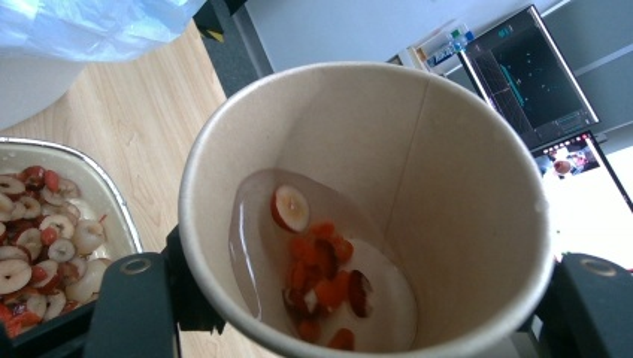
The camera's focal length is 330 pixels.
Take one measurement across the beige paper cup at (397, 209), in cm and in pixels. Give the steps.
Physical span ≈ 8.0 cm
Edge pixels: (179, 209), (545, 209)
Apparent span = 545 − 179 = 366 px
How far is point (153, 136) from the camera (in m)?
0.40
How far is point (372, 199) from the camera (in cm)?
14.7
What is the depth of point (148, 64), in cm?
43.5
